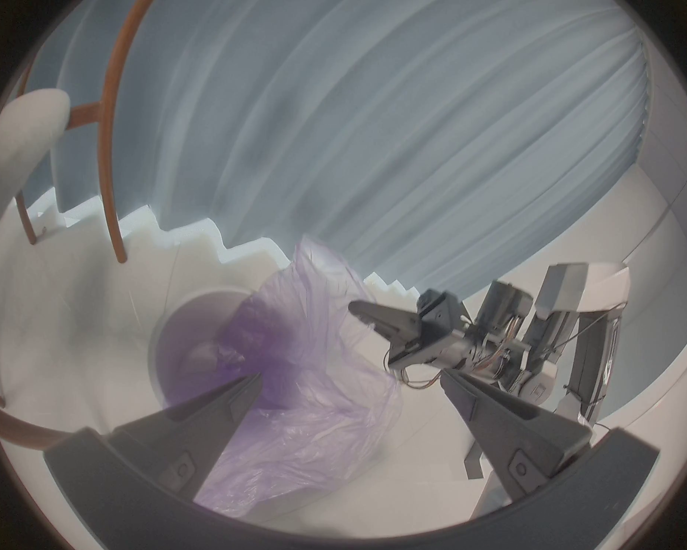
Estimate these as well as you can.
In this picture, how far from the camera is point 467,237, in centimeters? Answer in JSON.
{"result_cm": 88.0}
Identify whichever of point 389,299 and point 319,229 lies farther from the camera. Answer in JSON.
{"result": "point 389,299"}
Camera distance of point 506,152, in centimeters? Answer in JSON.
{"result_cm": 46.9}
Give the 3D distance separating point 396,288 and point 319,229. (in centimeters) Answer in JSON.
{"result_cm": 74.4}
